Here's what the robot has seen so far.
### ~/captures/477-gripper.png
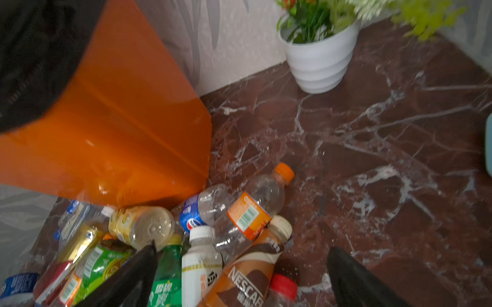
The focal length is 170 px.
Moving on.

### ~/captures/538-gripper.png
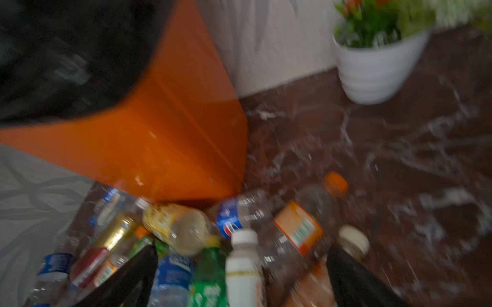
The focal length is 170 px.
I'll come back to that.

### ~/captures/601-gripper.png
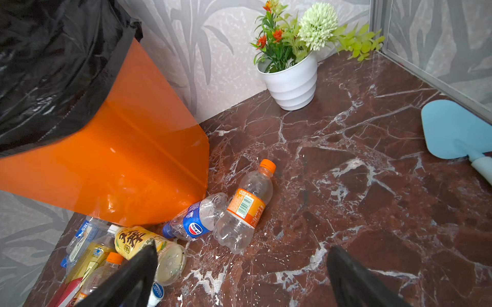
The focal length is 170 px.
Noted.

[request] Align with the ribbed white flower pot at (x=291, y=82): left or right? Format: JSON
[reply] {"value": "right"}
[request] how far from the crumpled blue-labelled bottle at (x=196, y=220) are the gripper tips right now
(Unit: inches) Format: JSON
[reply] {"value_in": 9.9}
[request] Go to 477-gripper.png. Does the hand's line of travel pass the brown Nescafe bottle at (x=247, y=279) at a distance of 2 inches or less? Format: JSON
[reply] {"value": false}
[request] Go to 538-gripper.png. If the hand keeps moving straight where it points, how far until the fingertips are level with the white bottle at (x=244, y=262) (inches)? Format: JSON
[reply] {"value_in": 3.3}
